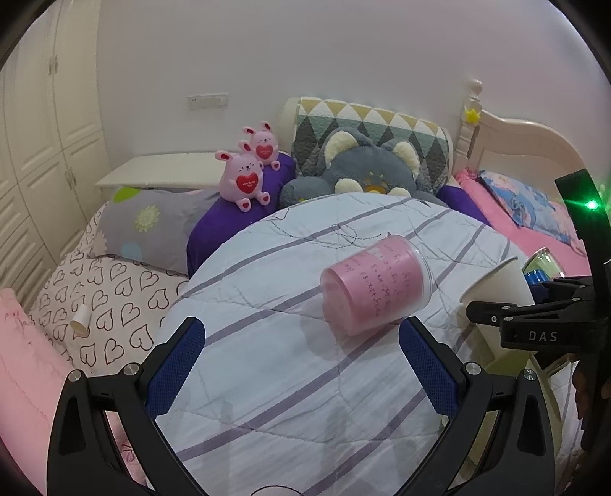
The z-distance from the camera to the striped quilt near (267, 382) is 0.139 m.
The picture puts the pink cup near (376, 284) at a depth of 0.149 m.
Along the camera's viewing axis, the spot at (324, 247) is 0.247 m out.
